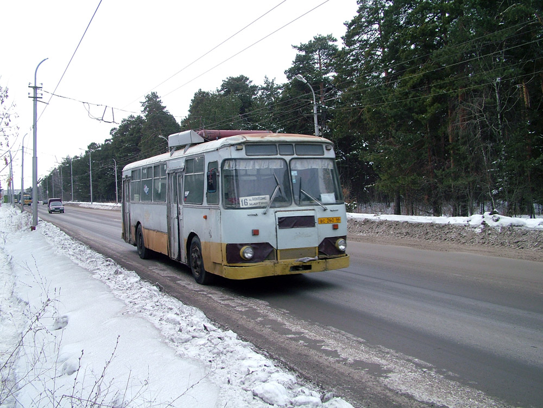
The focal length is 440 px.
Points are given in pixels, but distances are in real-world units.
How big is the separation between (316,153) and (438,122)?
901 inches

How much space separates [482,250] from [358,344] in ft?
29.4

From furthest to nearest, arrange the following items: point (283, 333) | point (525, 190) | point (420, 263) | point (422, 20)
point (422, 20) > point (525, 190) > point (420, 263) > point (283, 333)

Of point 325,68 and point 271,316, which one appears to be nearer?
point 271,316

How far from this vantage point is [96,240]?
64.1 feet

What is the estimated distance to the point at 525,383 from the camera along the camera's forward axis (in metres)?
4.14

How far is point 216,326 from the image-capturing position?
5938mm

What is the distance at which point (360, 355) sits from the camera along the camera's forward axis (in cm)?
492

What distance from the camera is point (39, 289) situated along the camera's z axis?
9086 mm

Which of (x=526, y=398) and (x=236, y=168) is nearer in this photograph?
(x=526, y=398)

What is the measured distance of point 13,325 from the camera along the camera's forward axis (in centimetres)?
716

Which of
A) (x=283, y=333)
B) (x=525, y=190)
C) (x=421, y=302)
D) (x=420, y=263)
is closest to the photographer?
(x=283, y=333)

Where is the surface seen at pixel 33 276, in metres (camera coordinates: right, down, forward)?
(-5.24, 1.59, 9.66)

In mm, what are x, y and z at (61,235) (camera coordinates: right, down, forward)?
(-9944, 1501, 20672)

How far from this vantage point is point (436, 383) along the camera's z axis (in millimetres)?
4160

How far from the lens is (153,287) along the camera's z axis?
829cm

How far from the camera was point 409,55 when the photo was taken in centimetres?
2773

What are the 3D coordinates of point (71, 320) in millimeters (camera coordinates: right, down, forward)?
(-2837, 1656, 6219)

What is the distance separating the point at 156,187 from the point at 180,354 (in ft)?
25.5

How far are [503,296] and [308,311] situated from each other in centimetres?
332

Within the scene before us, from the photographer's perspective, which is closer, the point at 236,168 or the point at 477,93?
the point at 236,168

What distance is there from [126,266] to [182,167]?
3.89m

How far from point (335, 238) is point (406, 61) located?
2307cm
